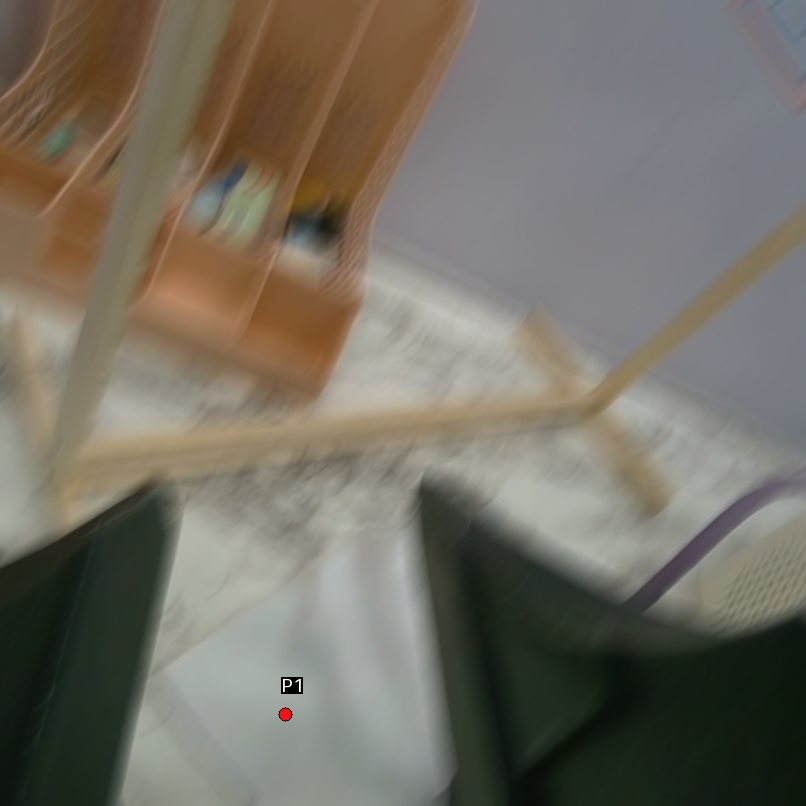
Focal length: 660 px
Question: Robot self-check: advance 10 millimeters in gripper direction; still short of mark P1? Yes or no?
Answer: yes

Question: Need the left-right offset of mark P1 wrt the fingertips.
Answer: 16 millimeters to the left, roughly.

